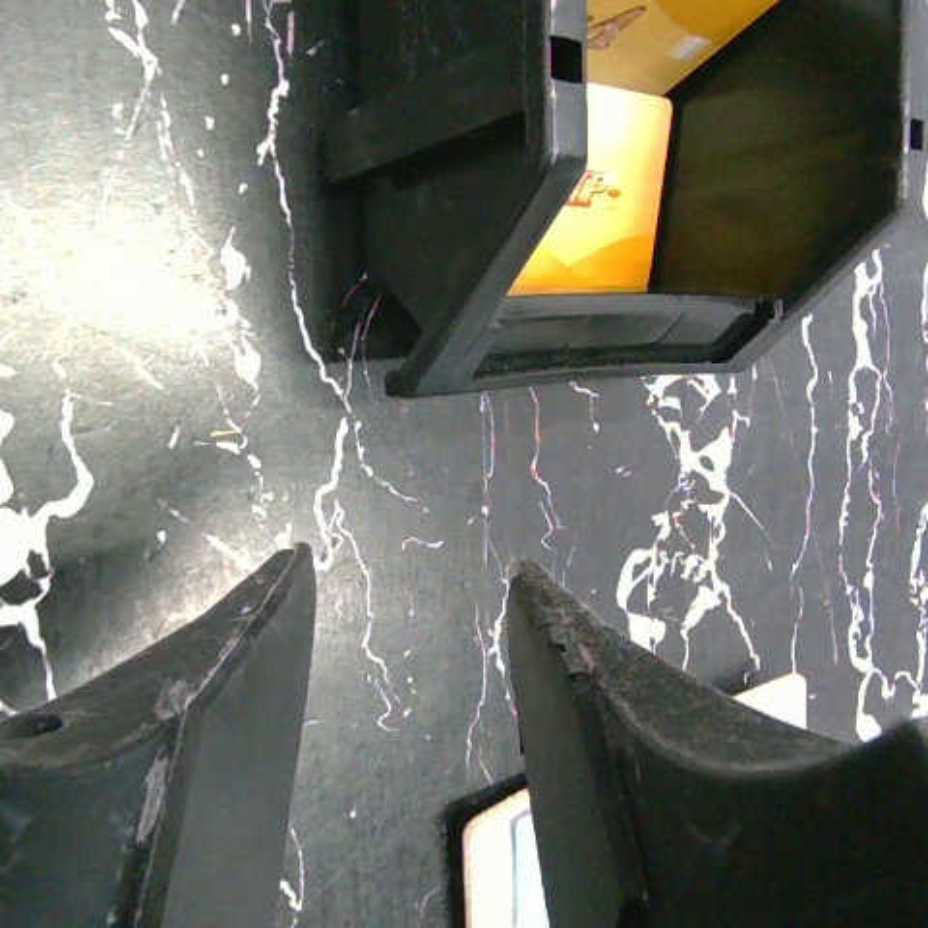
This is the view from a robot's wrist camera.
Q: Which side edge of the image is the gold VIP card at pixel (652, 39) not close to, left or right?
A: Left.
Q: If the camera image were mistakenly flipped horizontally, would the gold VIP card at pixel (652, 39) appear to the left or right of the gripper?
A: Left.
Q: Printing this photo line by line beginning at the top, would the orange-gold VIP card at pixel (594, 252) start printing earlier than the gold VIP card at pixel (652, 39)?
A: No.
